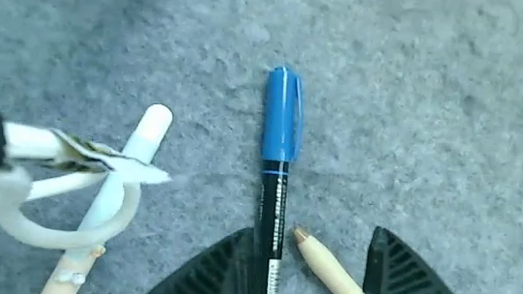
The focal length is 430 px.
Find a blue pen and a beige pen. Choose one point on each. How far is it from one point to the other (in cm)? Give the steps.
Blue pen: pixel (282, 107), depth ~ 18.8 cm
Beige pen: pixel (321, 260), depth ~ 18.4 cm
Gap in the image plane ~ 6.7 cm
Depth gap = 18.8 - 18.4 = 0.4 cm
Distance = sqrt(gap in the image plane**2 + depth gap**2) = sqrt(6.7**2 + 0.4**2) = 6.7 cm
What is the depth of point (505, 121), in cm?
20.4
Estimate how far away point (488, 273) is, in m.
0.196
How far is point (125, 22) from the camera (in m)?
0.196
